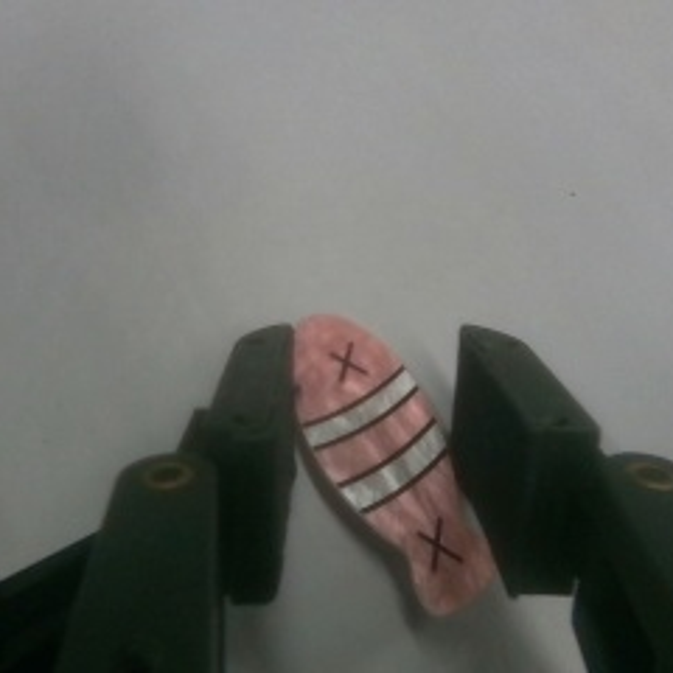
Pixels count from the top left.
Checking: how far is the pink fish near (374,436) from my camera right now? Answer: About 10.7 cm
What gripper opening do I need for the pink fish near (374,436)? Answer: About 2.1 cm
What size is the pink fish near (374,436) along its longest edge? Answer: About 5.5 cm
